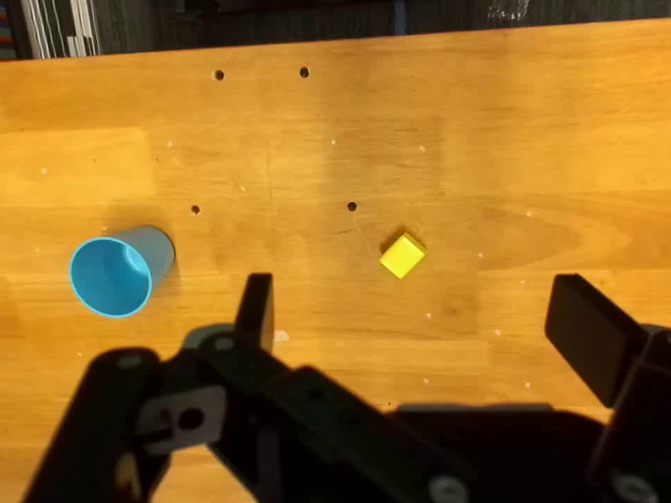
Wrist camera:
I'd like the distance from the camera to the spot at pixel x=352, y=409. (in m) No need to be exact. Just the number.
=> 0.09
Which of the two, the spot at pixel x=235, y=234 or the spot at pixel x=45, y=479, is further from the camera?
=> spot at pixel x=235, y=234
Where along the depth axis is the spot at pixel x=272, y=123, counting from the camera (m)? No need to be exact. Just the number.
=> 0.48
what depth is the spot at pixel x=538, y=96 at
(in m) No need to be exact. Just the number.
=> 0.45
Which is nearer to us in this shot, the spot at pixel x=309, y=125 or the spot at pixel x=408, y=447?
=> spot at pixel x=408, y=447
